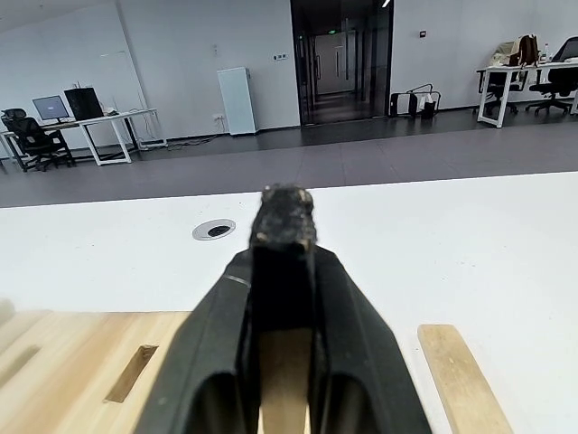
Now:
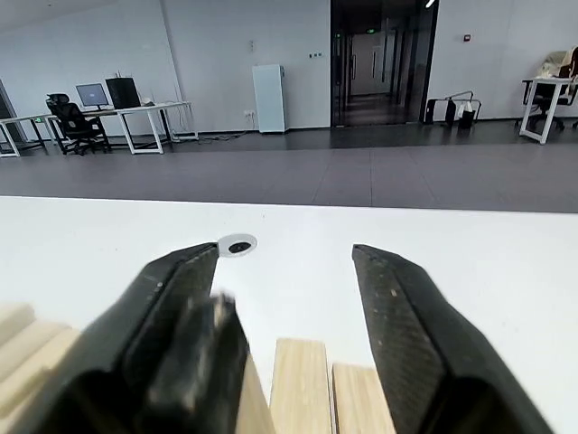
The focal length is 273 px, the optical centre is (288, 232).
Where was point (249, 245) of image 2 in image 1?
[228, 228]
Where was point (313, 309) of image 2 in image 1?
hidden
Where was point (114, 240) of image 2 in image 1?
[89, 237]
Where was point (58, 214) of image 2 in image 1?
[27, 220]
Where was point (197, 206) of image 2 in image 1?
[172, 200]
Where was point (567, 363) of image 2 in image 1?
[522, 291]
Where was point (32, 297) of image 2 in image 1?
[9, 294]
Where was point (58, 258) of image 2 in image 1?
[32, 258]
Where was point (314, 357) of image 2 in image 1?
hidden
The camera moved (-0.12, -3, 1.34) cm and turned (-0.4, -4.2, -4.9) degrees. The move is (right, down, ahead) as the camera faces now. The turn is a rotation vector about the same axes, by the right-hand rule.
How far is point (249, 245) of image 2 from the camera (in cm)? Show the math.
In image 1: (228, 228)
Lens distortion: small
Corrected for the turn = (228, 228) rotated by (0.4, 4.2, 4.9) degrees = (249, 222)
Disparity in y = 222 - 245 = -23 px
Pixels from centre = 222 - 232 = -10 px
Depth = (focal length * move down - pixels from centre * move ahead) / disparity = (273 * (-3) - (-10) * 1.34) / (-23) = (-819 - (-13.4)) / (-23) = -805.6 / (-23) = 35.0 cm
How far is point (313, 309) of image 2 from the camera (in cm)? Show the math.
In image 1: hidden, so can't triangulate
Estimated depth ≈ 24.1 cm
